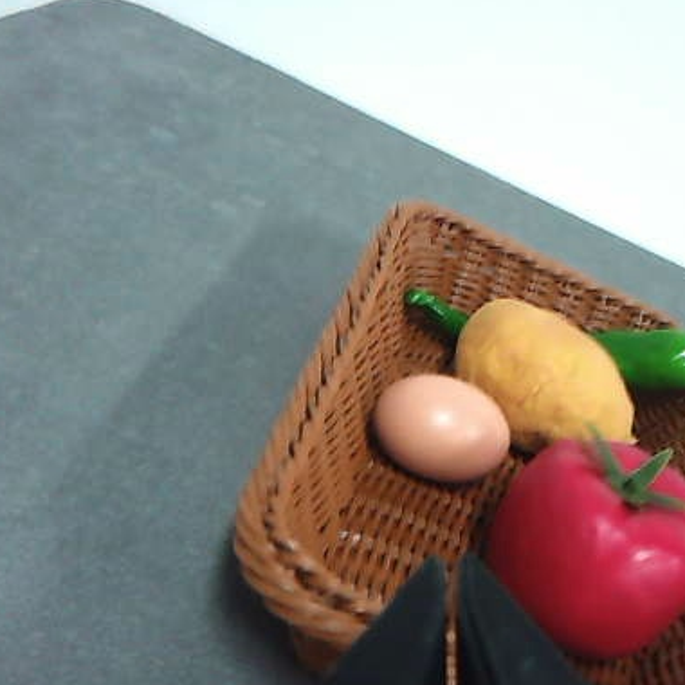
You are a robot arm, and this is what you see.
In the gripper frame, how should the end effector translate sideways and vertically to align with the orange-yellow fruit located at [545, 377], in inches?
Right: 1.6in, then down: 2.1in
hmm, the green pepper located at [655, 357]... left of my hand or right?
Right
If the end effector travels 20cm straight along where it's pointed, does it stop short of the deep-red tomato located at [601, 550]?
No
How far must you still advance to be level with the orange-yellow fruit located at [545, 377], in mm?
Approximately 237mm
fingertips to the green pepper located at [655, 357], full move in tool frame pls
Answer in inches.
Right: 4.1in, then down: 2.5in, then forward: 11.6in
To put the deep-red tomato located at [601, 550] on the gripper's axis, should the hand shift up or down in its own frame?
Down
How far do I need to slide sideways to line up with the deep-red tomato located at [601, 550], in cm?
Right: 4.8cm
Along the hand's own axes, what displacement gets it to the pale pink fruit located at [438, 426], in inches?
Left: 0.2in, then down: 2.4in, then forward: 7.8in
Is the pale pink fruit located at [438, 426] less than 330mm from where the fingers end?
Yes
